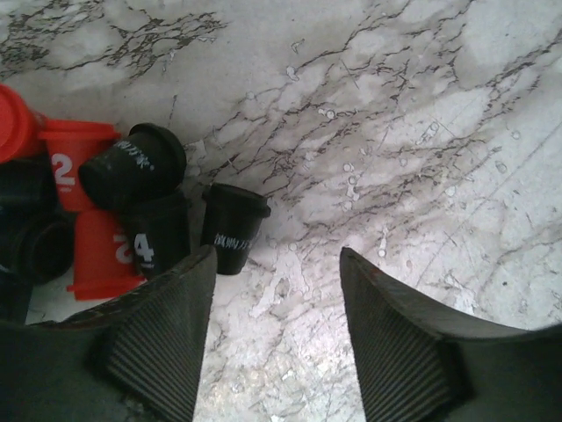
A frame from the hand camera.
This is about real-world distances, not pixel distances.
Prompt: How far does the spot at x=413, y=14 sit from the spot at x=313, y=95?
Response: I get 78 mm.

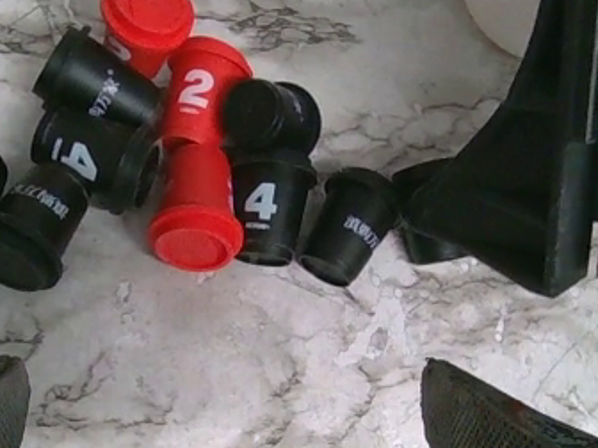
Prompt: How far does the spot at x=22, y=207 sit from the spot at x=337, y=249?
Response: I get 121 mm.

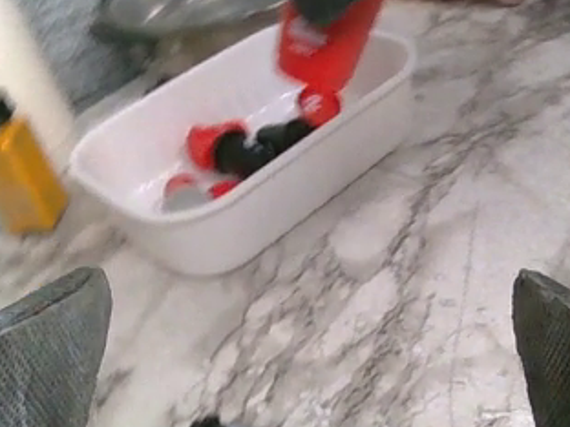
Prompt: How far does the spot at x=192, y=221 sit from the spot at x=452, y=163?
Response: I get 196 mm.

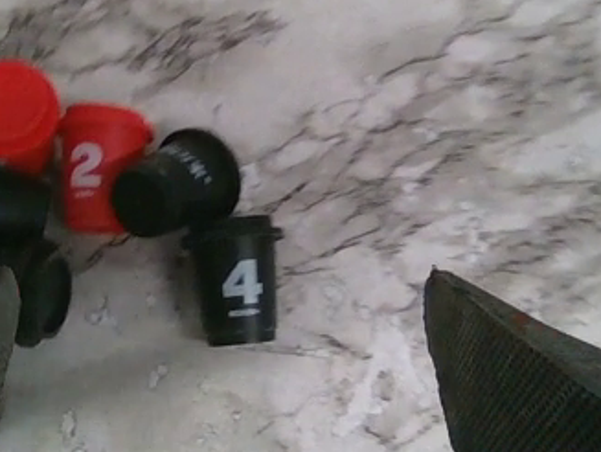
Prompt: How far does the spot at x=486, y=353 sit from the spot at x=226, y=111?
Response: I get 193 mm.

